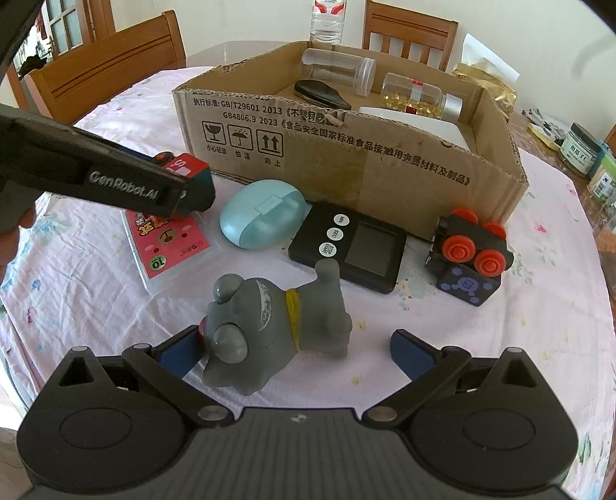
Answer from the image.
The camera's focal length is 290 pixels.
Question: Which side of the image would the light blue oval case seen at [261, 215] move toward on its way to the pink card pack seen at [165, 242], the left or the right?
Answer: Left

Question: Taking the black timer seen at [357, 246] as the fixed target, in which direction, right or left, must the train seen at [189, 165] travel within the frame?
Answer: Right

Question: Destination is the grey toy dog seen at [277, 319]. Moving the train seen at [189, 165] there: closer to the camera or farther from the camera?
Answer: Closer

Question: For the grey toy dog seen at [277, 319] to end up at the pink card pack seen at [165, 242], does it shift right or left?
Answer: Left

